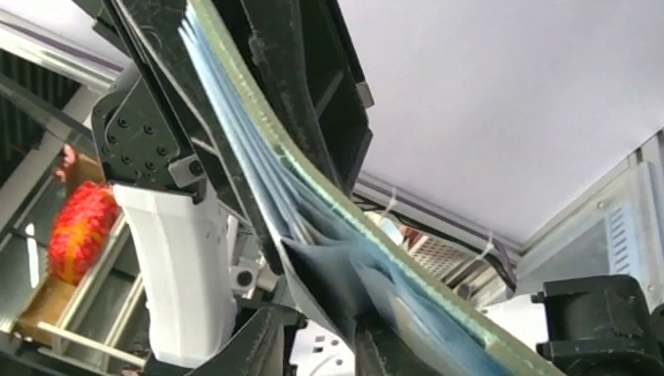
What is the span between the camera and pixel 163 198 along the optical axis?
33.7cm

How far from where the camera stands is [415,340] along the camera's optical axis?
10.7 centimetres

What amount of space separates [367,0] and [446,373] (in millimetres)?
545

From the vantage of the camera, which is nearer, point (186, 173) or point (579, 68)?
point (186, 173)

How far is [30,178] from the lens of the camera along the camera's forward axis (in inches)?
165.43

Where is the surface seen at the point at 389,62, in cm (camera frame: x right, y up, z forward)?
(6.2, 13.3, 64.7)

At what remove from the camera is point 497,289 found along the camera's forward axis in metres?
0.802

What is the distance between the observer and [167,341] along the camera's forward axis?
16.50 inches

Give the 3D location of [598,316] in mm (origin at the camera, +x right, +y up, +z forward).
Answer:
(175, -84, 376)

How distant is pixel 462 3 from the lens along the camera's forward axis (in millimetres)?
581

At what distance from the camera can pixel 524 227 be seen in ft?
2.553

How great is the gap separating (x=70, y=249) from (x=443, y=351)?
3852mm

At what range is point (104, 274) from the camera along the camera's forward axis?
3885 mm

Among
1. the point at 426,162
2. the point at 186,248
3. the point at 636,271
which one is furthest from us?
the point at 426,162

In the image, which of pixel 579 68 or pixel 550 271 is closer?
pixel 579 68

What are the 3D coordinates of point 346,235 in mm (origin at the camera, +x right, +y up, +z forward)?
(3, -9, 104)

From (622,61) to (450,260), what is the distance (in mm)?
380

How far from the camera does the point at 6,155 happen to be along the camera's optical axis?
13.327 feet

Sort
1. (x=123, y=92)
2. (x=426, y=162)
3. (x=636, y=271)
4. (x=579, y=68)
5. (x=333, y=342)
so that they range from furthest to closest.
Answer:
(x=426, y=162) → (x=579, y=68) → (x=636, y=271) → (x=333, y=342) → (x=123, y=92)

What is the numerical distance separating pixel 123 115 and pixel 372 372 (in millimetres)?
230

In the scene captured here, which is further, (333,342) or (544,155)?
(544,155)

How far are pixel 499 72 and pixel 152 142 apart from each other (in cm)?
43.1

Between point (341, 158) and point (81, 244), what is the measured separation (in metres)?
3.786
